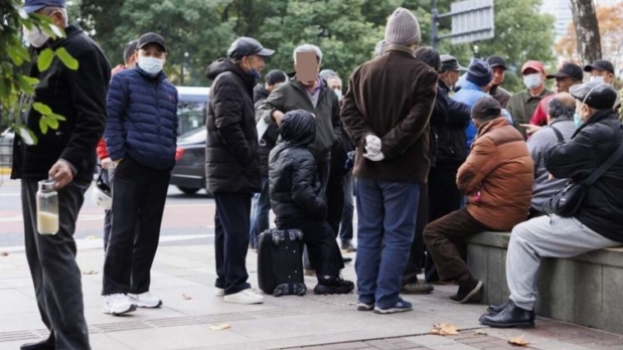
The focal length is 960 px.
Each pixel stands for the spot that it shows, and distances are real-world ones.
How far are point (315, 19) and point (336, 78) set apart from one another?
3160cm

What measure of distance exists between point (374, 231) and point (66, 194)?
258 cm

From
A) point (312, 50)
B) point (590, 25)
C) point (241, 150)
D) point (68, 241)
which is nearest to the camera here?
point (68, 241)

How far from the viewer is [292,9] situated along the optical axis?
4021cm

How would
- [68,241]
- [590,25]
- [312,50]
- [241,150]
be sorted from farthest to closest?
[590,25]
[312,50]
[241,150]
[68,241]

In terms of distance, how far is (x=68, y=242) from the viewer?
5.20m

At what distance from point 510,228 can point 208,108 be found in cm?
249

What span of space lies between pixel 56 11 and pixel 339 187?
14.0 feet

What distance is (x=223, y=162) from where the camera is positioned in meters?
7.14

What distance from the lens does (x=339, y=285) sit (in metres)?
7.77

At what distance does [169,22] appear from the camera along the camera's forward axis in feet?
126

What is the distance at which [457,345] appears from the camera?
5898mm

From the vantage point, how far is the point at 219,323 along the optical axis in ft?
21.3

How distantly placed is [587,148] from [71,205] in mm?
3255

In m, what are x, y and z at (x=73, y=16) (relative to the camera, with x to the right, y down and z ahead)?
(-9.38, -6.26, 37.85)

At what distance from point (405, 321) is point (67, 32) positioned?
2968 mm

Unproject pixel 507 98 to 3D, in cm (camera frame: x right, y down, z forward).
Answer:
(205, -80, 1003)

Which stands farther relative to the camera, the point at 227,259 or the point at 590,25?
the point at 590,25

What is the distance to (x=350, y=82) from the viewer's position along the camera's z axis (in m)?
7.23

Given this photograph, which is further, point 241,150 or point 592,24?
point 592,24

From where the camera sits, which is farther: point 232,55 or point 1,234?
point 1,234

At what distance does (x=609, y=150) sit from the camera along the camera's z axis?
20.3ft

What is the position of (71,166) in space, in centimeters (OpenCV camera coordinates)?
(-127, -5, 509)
